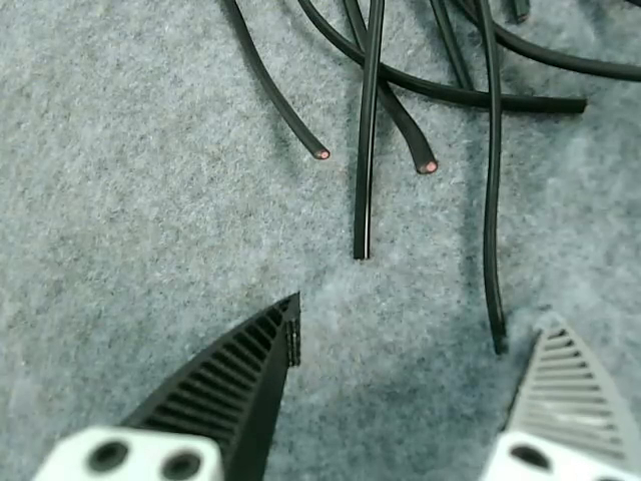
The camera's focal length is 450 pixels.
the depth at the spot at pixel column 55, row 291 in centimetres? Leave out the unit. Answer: 17.7
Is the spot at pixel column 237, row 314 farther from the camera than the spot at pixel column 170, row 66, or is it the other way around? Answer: spot at pixel column 170, row 66
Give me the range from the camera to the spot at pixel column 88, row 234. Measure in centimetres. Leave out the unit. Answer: 17.9
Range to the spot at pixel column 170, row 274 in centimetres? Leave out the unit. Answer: 16.2
